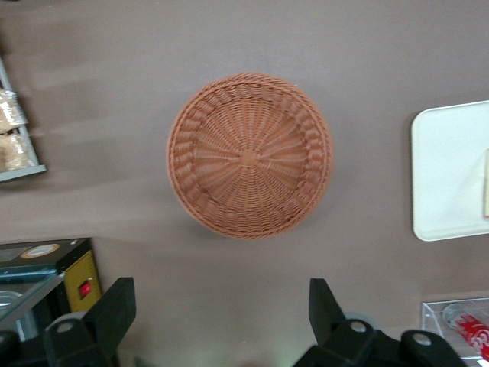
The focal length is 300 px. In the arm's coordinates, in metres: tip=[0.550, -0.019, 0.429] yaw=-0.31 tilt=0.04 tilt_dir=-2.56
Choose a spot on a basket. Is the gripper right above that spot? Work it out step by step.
Basket: pixel (251, 155)
Where the gripper would land: (243, 172)
Offset right in the image ≈ 0.016 m
Offset up in the image ≈ 0.033 m
Image right, in the arm's axes = (cos(yaw), sin(yaw)) = (cos(-0.31), sin(-0.31)) = (0.952, -0.305)
Image up, in the arm's axes = (-sin(yaw), cos(yaw)) = (0.305, 0.952)
Move = offset right * image right + offset up * image up = 0.016 * (0.952, -0.305) + 0.033 * (0.305, 0.952) = (0.025, 0.027) m
Goal = tip + move = (0.550, -0.019) + (0.025, 0.027) = (0.575, 0.008) m
Length of the move = sqrt(0.025^2 + 0.027^2) = 0.037 m
Lined up (within 0.02 m)? 0.037 >= 0.02, so no
